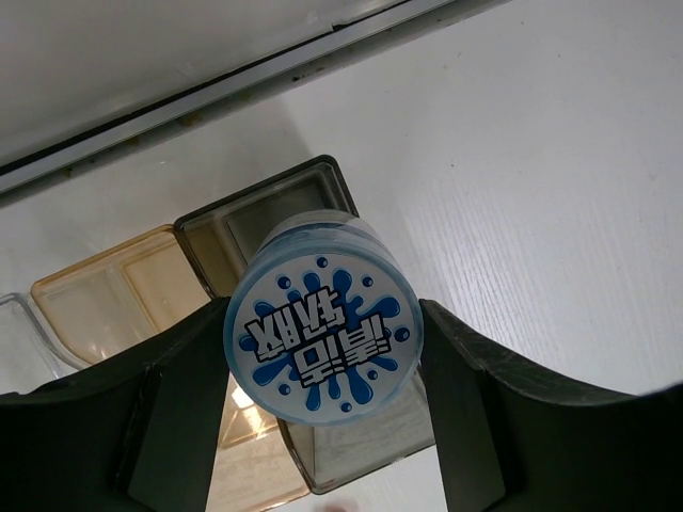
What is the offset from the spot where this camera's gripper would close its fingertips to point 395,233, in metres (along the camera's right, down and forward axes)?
(0.038, -0.034, 0.114)

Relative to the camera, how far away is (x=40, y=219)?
25.8cm

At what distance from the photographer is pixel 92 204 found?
10.08 inches

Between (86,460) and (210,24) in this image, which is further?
(210,24)

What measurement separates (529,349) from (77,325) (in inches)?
11.28

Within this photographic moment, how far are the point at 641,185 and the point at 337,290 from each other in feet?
0.777

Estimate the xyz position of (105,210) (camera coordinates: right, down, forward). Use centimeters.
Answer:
(-14.9, -3.2, 25.7)

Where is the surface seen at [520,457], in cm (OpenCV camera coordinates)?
(2.7, 3.0, 6.3)

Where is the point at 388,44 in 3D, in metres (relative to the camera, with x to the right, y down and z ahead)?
(0.026, -0.127, 0.242)

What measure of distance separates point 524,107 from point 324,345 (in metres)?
0.201

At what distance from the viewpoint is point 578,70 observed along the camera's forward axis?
244 mm

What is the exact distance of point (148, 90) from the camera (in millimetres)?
248

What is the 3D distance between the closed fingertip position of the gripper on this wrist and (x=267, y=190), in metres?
0.069

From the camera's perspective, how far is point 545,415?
54 mm

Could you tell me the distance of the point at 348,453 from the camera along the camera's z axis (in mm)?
224

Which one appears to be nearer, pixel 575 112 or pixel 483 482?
pixel 483 482

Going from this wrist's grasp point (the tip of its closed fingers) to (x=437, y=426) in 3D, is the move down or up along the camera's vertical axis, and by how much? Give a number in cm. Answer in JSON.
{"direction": "down", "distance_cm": 3.1}

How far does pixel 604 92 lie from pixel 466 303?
0.151 metres

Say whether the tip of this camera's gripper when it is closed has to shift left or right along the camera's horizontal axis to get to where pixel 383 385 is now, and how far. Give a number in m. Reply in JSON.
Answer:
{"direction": "right", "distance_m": 0.019}

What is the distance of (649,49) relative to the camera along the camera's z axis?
0.793 ft

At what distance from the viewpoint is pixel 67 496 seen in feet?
0.201

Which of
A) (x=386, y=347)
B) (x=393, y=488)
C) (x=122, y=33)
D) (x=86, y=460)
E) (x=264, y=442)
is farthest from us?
(x=393, y=488)

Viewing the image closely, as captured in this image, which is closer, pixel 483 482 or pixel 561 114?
pixel 483 482

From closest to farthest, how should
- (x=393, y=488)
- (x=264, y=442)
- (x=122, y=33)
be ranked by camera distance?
1. (x=122, y=33)
2. (x=264, y=442)
3. (x=393, y=488)

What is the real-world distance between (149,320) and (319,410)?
0.178 m

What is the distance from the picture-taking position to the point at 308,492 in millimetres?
227

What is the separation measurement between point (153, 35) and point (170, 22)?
0.012 meters
